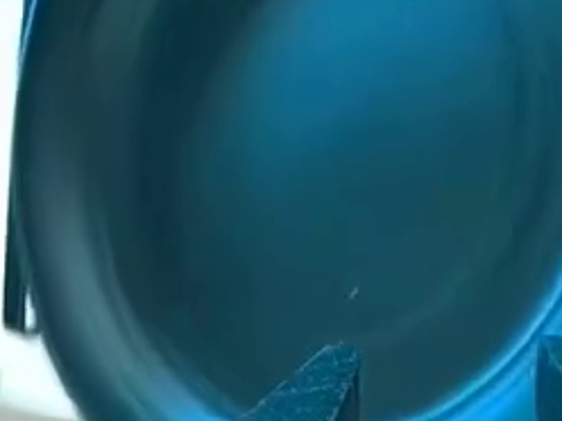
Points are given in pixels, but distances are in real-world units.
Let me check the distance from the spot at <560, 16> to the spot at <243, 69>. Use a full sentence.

The 3D distance between the spot at <560, 16> and the spot at <243, 69> comes to 10 centimeters.

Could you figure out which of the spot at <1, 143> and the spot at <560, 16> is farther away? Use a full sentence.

As for the spot at <1, 143> and the spot at <560, 16>, the farther away is the spot at <1, 143>.

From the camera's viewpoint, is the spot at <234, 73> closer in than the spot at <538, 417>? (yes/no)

no

